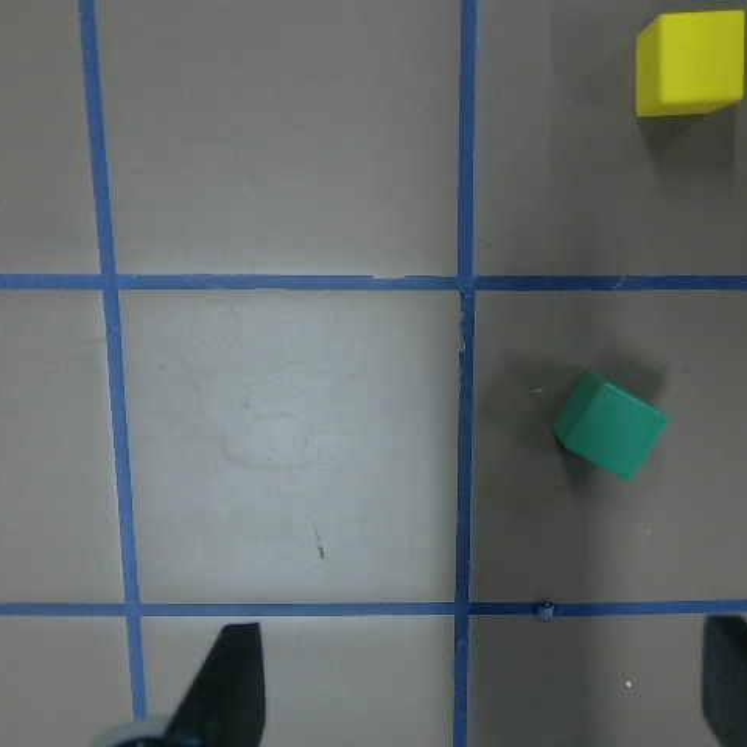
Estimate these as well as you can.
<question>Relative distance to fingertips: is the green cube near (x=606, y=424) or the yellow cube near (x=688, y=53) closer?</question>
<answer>green cube</answer>
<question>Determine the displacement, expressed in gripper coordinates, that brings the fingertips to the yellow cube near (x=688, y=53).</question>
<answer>right 139 mm, then up 213 mm, then forward 281 mm</answer>
